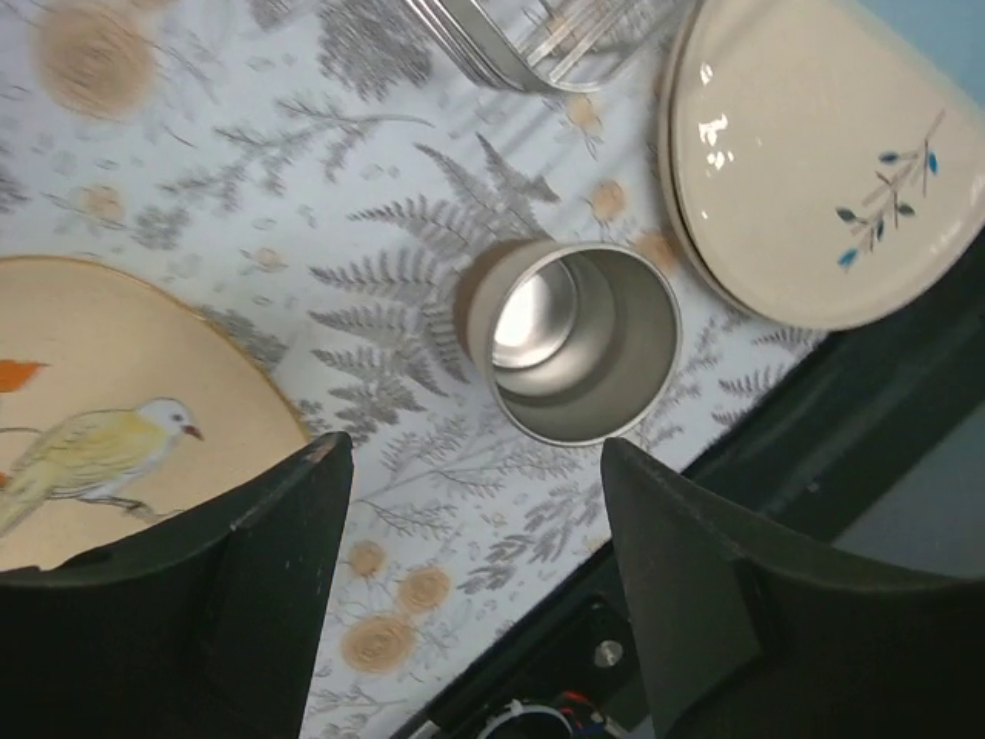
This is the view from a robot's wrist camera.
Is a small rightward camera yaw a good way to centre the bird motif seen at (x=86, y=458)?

no

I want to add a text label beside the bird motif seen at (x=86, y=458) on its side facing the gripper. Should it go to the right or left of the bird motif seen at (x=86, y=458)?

right

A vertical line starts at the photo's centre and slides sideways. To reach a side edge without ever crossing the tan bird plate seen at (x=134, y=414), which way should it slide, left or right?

right

